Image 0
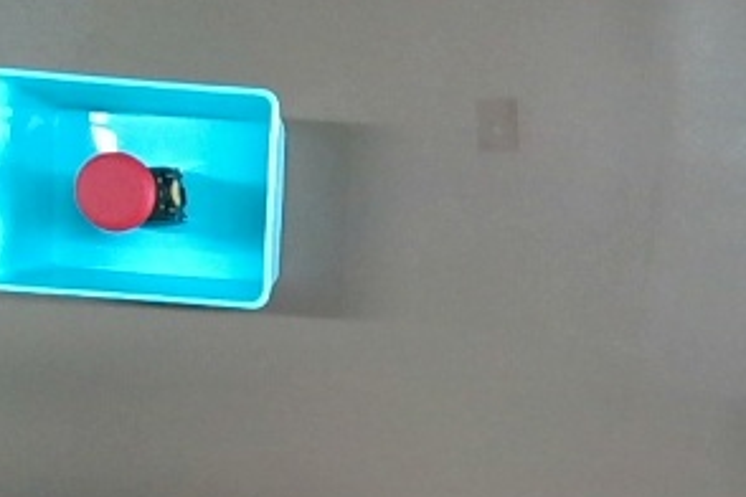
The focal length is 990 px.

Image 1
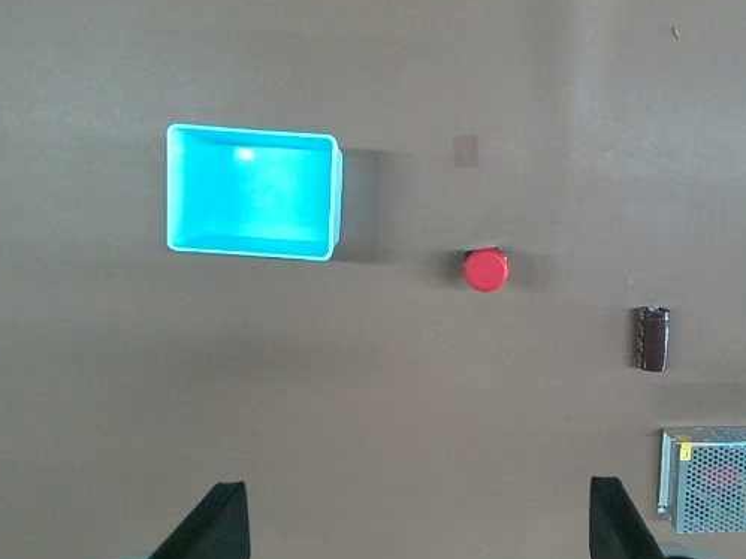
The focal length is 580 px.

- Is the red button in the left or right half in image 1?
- Right.
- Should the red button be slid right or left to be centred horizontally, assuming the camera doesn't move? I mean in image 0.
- Right.
